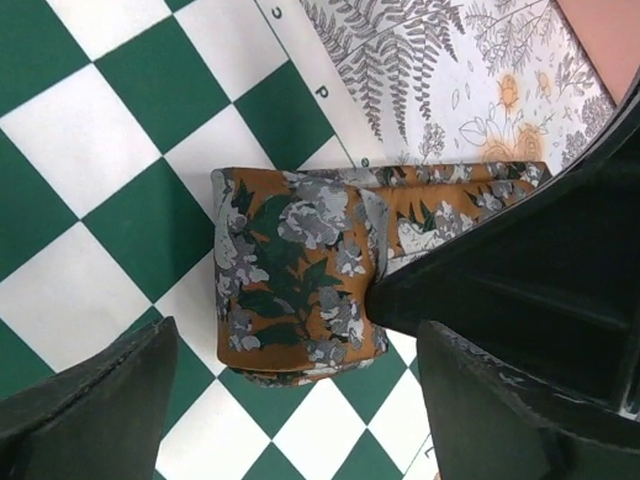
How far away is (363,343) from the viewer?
0.566 ft

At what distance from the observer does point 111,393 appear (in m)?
0.095

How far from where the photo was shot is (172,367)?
141 mm

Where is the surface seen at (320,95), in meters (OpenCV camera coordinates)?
(0.000, -0.063, 0.235)

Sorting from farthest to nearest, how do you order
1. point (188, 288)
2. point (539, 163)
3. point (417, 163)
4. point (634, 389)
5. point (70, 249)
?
point (539, 163) > point (417, 163) > point (188, 288) > point (70, 249) > point (634, 389)

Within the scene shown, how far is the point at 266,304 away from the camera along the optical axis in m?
0.161

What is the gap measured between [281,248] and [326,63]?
0.369ft

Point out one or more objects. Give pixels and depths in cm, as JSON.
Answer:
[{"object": "coil", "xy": [294, 272], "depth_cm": 16.1}]

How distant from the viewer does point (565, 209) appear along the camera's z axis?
0.484 ft

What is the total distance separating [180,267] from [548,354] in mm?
124

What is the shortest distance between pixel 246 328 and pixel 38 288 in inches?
2.55

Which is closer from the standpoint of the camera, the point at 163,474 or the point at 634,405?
the point at 634,405

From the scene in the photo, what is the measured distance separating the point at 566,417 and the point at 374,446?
6.97 inches

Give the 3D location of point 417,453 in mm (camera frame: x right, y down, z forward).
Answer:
(48, 106, 260)

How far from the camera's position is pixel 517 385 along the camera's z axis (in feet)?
0.315

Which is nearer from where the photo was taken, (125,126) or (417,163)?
(125,126)

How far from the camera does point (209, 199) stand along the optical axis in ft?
0.647

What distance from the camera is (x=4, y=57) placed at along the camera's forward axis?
0.157m
